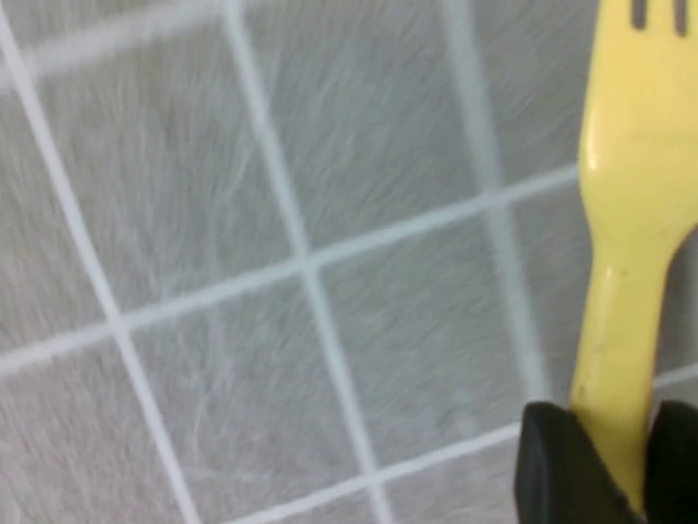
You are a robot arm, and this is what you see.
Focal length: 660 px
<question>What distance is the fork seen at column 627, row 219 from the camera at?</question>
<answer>Seen from the camera, the fork seen at column 627, row 219 lies at a depth of 114 millimetres.</answer>
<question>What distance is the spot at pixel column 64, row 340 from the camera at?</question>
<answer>The spot at pixel column 64, row 340 sits 140 millimetres from the camera.</answer>
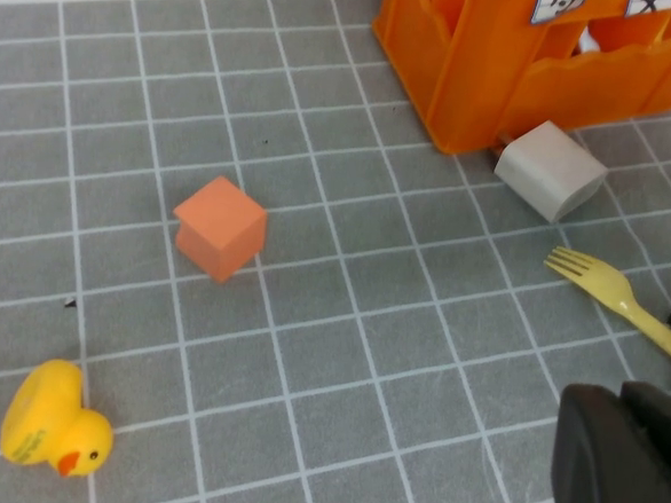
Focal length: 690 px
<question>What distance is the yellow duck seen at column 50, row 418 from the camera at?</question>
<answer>Seen from the camera, the yellow duck seen at column 50, row 418 lies at a depth of 304 millimetres.</answer>
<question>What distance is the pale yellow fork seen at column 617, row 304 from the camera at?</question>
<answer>The pale yellow fork seen at column 617, row 304 sits 427 millimetres from the camera.</answer>
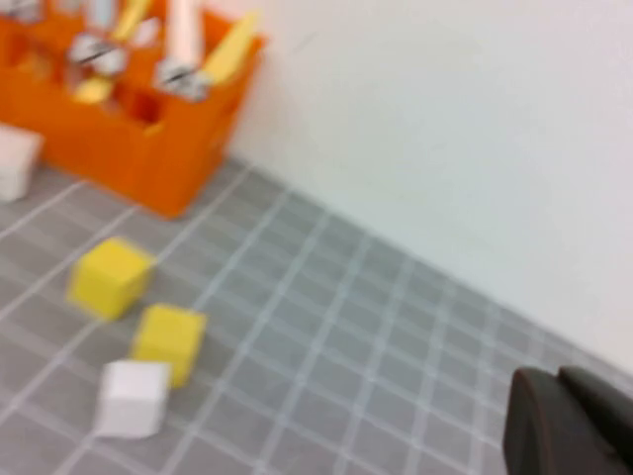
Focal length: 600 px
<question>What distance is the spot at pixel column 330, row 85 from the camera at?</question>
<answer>Seen from the camera, the spot at pixel column 330, row 85 lies at a depth of 571 millimetres.</answer>
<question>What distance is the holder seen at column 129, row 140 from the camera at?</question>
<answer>The holder seen at column 129, row 140 sits 484 millimetres from the camera.</answer>
